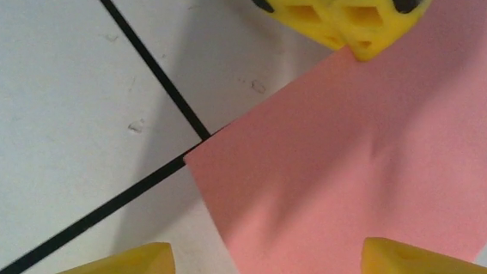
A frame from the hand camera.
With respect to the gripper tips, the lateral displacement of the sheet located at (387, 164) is 4.7 cm right.
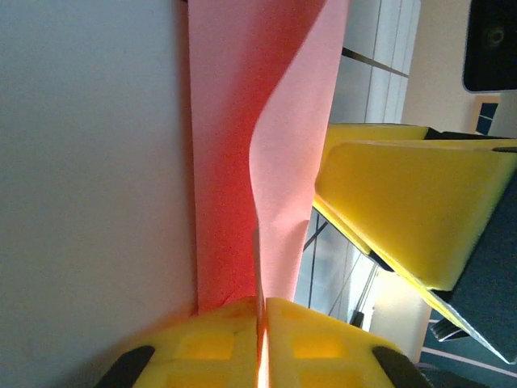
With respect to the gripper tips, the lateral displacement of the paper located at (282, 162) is 0.6 cm right.
